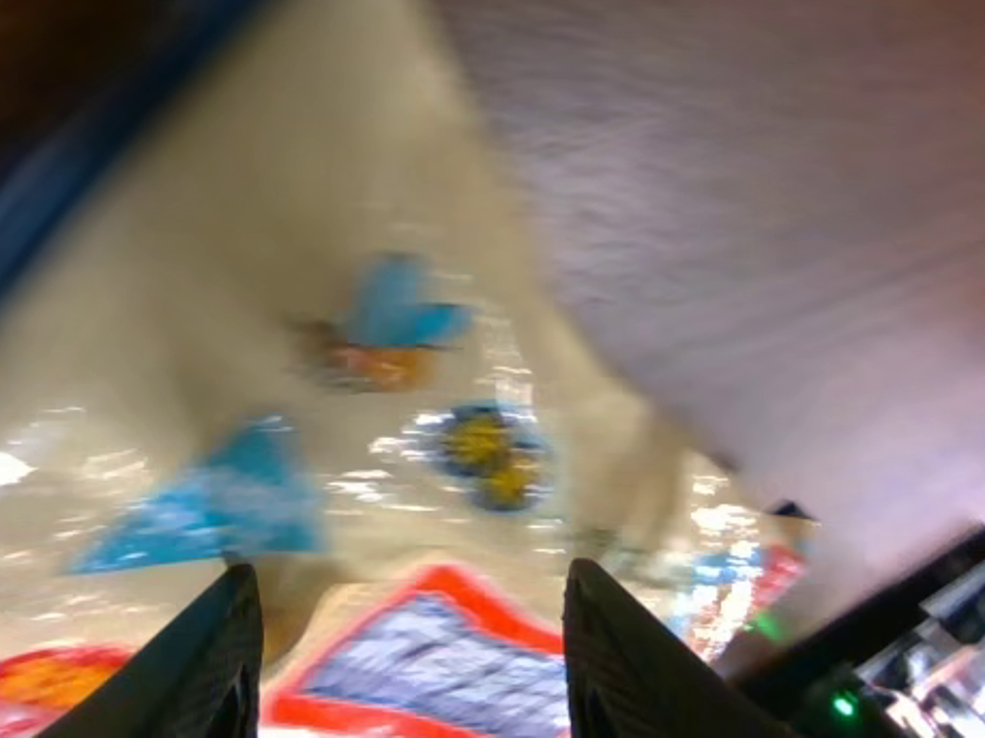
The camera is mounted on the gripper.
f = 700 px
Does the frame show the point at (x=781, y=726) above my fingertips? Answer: No.
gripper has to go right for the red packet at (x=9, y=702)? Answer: No
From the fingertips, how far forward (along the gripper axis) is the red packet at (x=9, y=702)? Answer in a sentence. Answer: Moving straight along its axis, the tool tip reaches the level of the red packet at (x=9, y=702) after 0.9 centimeters.
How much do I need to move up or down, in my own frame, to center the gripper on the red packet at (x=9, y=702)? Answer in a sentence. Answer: Looking through the wrist camera, the vertical separation between the gripper's forward line and the red packet at (x=9, y=702) is 3.3 centimeters down.
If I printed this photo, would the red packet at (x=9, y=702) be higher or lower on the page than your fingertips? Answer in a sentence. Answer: In the photo, the red packet at (x=9, y=702) appears lower than the fingertips.
